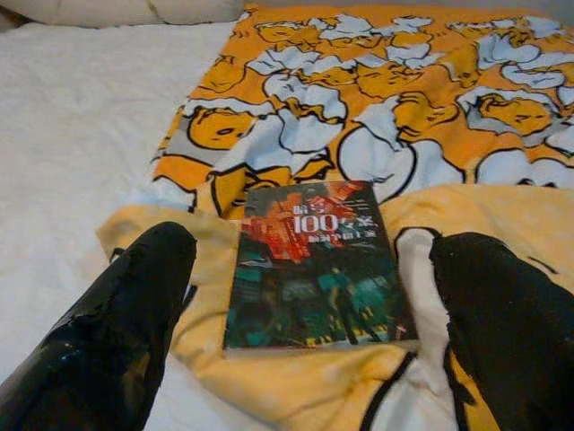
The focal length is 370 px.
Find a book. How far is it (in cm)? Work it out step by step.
Location: (317, 266)
Edges: (236, 268), (395, 262)
Span in the image = sqrt((395 - 236)^2 + (268 - 262)^2) = 159 px
Physical span ≈ 13.5 cm
Distance from the camera = focal length * physical span / span in the image = 370 * 13.5 / 159 = 31.4 cm
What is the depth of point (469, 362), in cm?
8.7
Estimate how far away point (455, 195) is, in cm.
36.3
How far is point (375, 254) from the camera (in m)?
0.317
